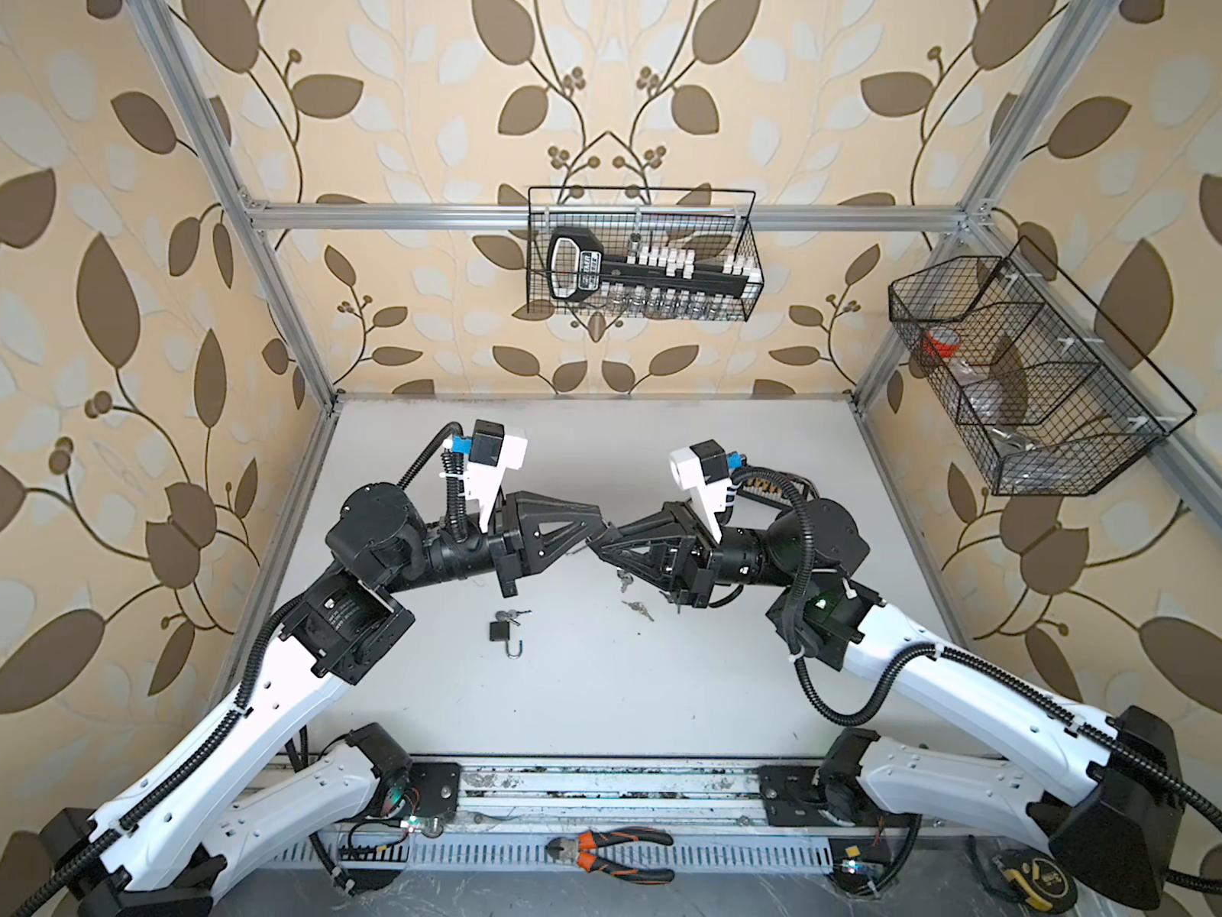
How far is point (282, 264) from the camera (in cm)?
102.8
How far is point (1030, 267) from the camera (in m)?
0.821
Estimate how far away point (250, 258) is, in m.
0.982
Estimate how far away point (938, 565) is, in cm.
102.4
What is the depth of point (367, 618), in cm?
47.0
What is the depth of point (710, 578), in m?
0.509
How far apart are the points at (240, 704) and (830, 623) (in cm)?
50.6
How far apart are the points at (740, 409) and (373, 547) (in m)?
0.967
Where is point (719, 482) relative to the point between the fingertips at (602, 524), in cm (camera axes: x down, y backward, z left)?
-4.1, 1.9, -10.6
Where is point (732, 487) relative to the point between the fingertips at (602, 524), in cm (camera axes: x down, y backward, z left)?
-3.5, 0.3, -12.3
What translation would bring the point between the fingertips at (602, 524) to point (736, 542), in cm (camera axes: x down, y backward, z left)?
1.9, -0.9, -13.1
